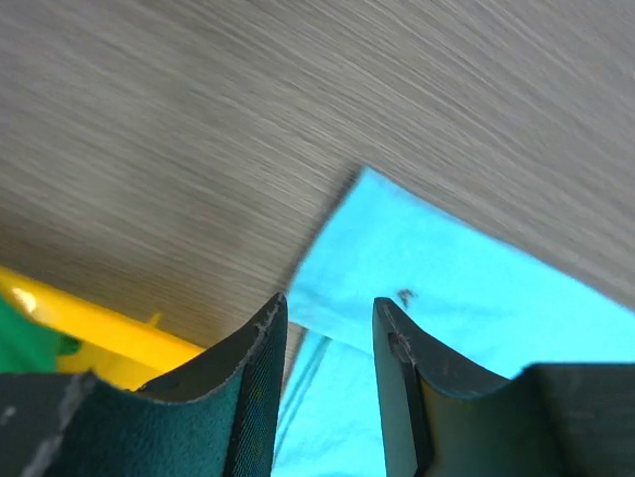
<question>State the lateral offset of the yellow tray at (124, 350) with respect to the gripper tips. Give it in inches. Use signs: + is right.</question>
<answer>-3.1</answer>
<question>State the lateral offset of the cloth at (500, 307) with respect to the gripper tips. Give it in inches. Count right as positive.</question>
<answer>4.2</answer>
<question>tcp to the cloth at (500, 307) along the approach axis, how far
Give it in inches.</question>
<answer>2.8</answer>
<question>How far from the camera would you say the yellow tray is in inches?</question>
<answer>6.4</answer>
